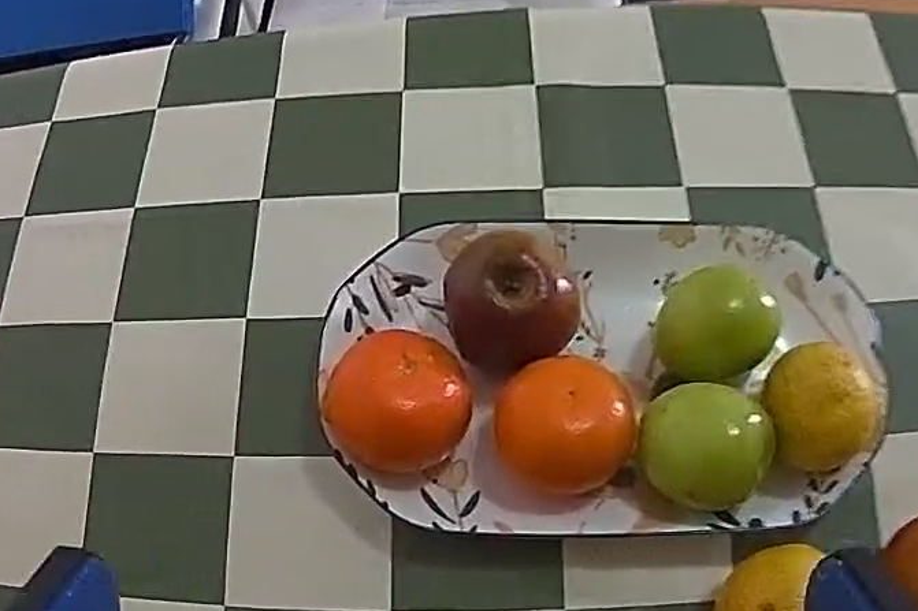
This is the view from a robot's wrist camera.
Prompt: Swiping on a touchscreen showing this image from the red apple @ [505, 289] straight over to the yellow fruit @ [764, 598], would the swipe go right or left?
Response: Right

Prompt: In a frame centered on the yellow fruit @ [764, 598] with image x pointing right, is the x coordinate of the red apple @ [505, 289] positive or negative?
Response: Negative

